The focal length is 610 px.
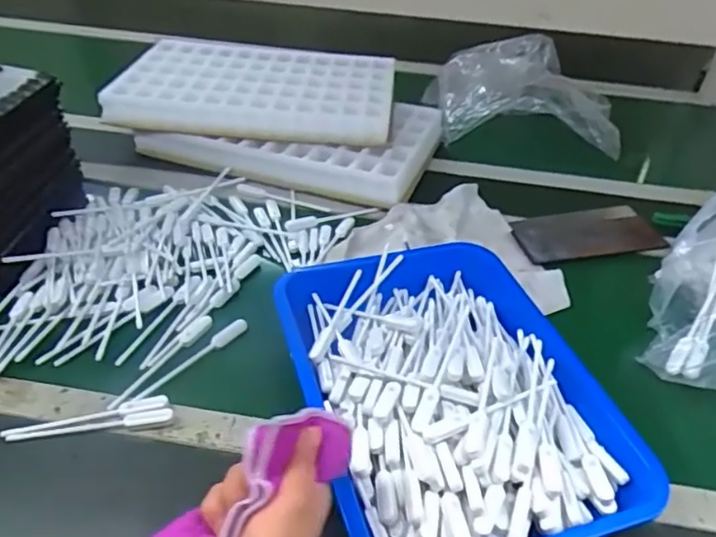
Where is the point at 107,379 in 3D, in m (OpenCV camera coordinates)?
(-0.247, 0.110, 0.614)

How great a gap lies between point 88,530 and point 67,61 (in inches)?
43.78

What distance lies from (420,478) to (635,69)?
52.80 inches

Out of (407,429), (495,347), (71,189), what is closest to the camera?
(407,429)

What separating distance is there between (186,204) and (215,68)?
0.272 m

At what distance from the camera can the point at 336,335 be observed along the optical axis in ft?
2.046

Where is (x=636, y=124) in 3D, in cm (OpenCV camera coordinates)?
(56.6, -29.3, 122.9)

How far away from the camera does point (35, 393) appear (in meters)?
0.597

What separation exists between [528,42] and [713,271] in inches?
23.82

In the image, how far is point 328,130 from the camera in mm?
859

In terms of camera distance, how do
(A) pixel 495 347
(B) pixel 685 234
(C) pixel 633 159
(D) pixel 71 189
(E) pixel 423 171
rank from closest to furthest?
(A) pixel 495 347
(B) pixel 685 234
(D) pixel 71 189
(E) pixel 423 171
(C) pixel 633 159

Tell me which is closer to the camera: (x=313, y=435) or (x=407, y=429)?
(x=313, y=435)

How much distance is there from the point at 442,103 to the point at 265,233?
41.7 cm

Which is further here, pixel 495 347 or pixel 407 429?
pixel 495 347

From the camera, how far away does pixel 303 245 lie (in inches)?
30.75

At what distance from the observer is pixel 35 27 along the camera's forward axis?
133.9 cm

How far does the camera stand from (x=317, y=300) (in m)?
0.681

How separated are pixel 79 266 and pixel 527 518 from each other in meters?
0.538

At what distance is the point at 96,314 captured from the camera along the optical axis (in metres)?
0.674

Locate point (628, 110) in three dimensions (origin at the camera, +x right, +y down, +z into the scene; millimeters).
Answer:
(534, -311, 1195)

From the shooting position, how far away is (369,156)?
33.24 inches

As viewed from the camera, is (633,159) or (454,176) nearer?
(454,176)

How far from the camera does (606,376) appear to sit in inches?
27.58
